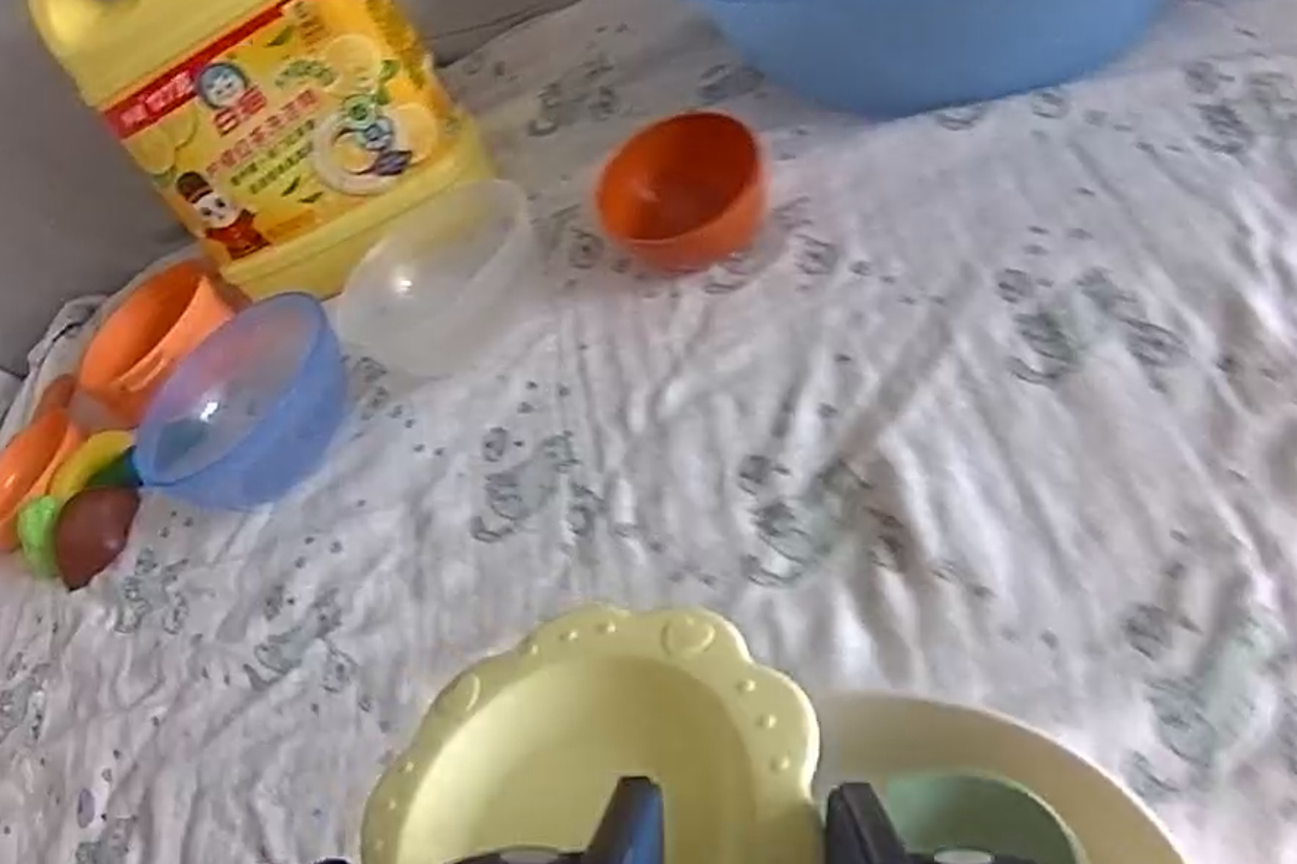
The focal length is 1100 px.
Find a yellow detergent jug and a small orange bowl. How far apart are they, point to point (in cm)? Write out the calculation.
Yellow detergent jug: pixel (262, 75), depth ≈ 40.5 cm
Small orange bowl: pixel (679, 196), depth ≈ 41.2 cm
Difference in the image plane ≈ 19.2 cm
Depth difference = 41.2 - 40.5 = 0.7 cm
Distance = sqrt(difference in the image plane^2 + depth difference^2) = sqrt(19.2^2 + 0.7^2) = 19.2 cm
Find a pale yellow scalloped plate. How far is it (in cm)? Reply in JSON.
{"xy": [523, 745], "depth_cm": 18.5}
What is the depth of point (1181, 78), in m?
0.367
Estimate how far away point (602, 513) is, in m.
0.350
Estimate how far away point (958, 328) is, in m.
0.338
